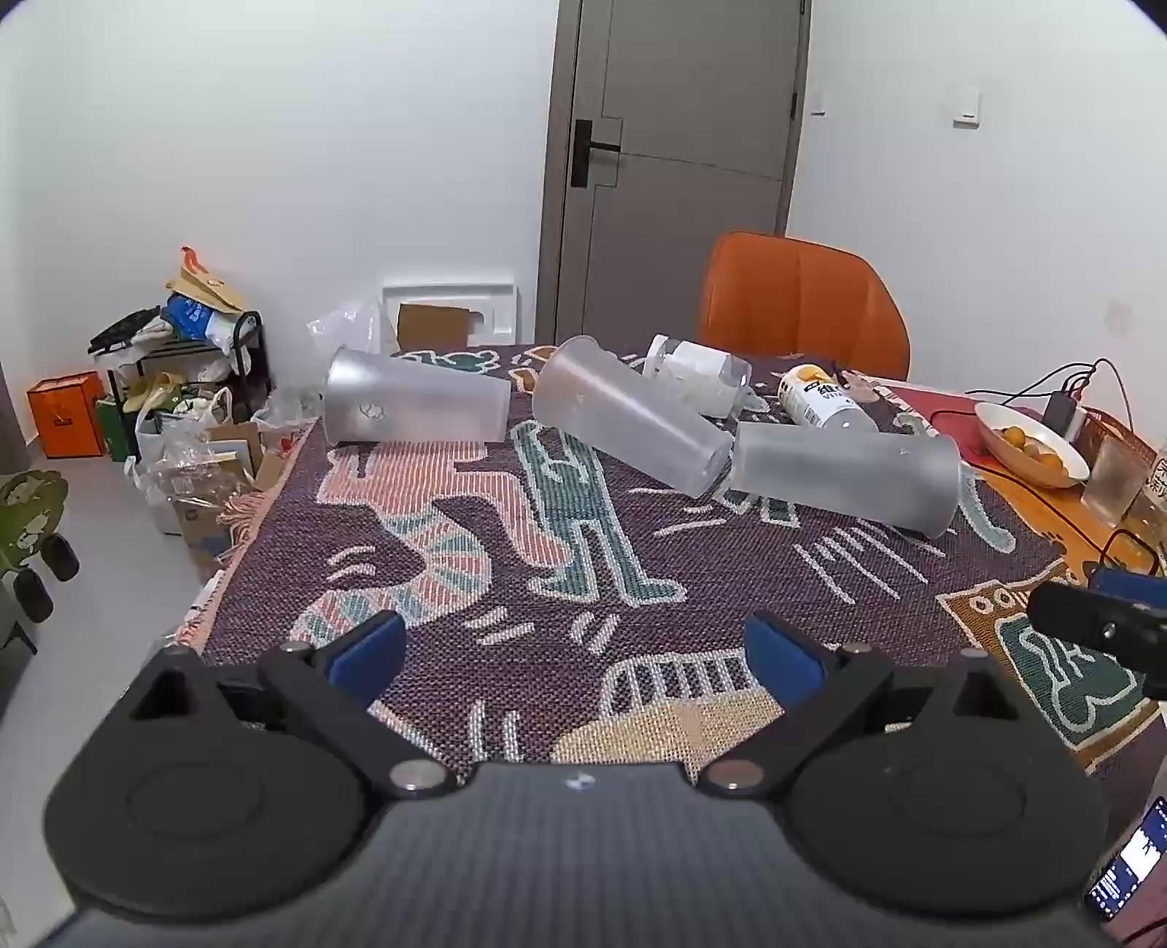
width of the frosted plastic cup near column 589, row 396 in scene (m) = 0.064
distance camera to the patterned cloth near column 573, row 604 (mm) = 303
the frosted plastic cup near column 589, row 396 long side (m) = 0.158
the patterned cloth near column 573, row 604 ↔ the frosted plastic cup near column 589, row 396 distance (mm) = 177
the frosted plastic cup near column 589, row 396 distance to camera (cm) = 41.6
